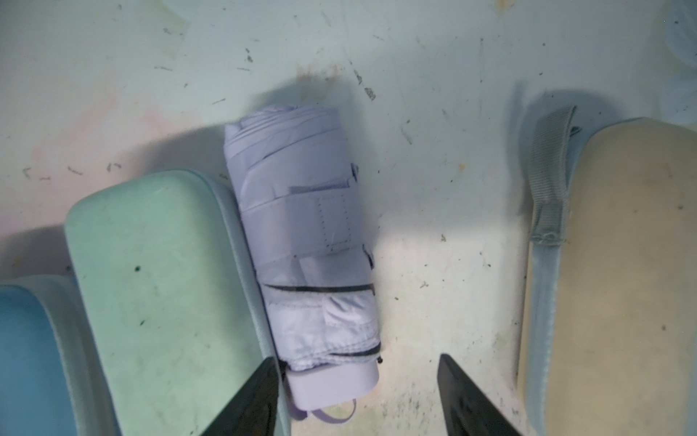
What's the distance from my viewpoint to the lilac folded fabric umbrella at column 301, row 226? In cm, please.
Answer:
12.8cm
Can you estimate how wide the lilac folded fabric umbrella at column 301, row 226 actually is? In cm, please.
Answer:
6.1cm
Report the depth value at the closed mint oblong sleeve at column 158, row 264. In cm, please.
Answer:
11.9cm
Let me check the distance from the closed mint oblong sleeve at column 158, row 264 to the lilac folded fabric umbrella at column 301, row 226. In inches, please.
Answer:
2.8in
